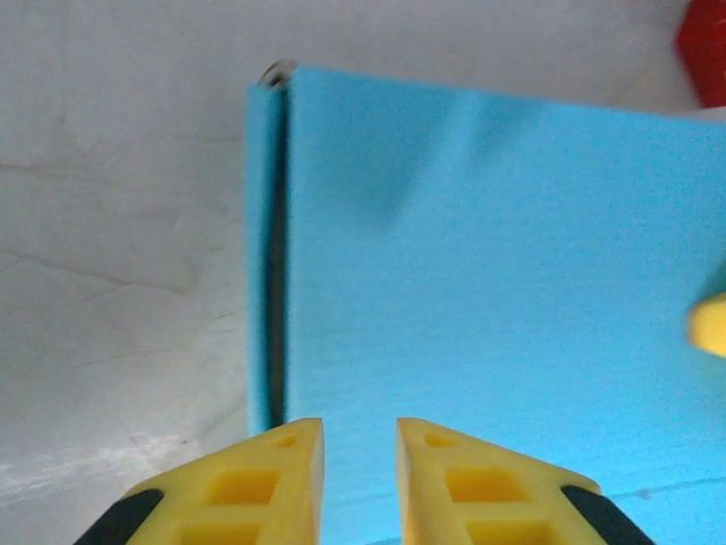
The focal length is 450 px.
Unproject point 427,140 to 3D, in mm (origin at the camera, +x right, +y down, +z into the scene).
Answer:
(17, -32, 108)

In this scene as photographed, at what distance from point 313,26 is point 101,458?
136 millimetres

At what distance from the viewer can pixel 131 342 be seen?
0.386 feet

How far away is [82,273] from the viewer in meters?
0.109

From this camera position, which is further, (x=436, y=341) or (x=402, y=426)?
(x=436, y=341)

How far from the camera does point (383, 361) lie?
114 mm

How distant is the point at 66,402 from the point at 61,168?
58 millimetres

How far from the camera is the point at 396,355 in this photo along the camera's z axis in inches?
4.49

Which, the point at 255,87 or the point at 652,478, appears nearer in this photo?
the point at 255,87

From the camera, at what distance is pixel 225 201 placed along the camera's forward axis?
0.414 ft

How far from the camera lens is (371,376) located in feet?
0.374

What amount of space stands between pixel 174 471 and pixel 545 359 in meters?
0.099

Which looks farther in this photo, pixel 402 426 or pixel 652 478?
pixel 652 478

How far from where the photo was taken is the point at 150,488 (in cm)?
6.4

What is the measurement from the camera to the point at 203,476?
0.067m

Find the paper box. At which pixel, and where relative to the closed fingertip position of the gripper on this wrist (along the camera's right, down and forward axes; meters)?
(489, 260), offset (0.034, -0.039, 0.023)

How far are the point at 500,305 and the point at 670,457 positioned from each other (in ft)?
0.292

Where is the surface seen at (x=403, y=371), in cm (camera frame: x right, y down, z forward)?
(1.2, 2.5, 11.5)
